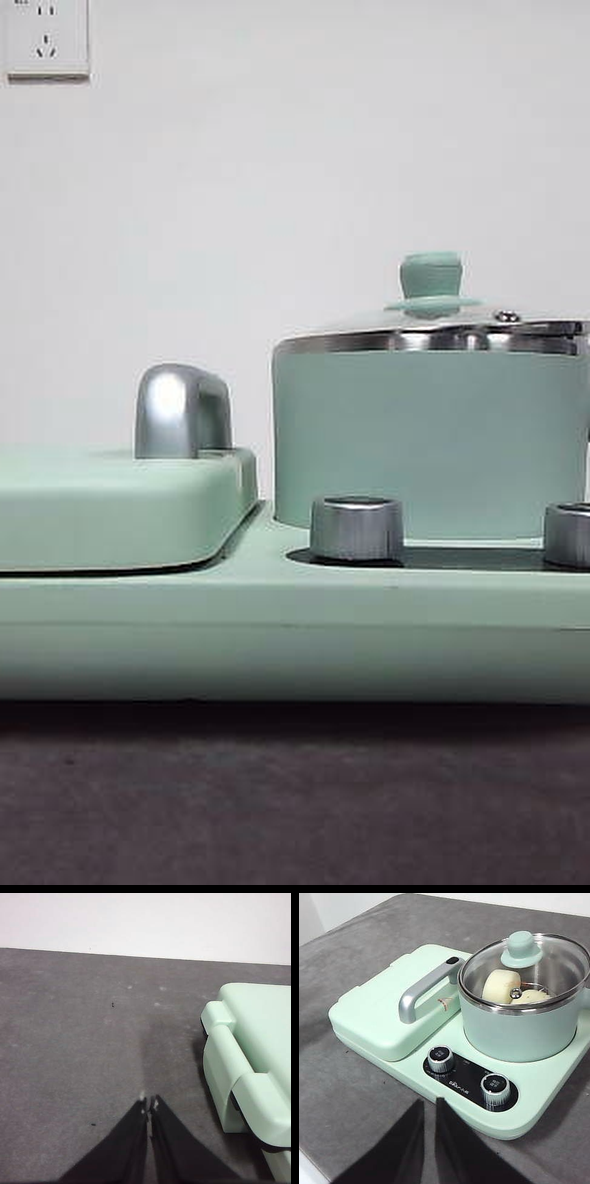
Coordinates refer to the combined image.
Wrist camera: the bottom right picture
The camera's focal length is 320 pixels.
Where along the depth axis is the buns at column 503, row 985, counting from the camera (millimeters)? It's about 430 millimeters away.
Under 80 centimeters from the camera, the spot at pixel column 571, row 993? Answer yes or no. Yes.
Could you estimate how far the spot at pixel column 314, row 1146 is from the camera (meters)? 0.432 meters, roughly.
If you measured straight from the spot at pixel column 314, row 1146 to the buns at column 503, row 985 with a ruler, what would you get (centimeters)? Around 33.2 centimeters.
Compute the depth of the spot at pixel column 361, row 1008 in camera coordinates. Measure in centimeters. It's roughly 49.6 centimeters from the lens.
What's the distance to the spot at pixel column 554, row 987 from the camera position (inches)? I'd estimate 16.9 inches.
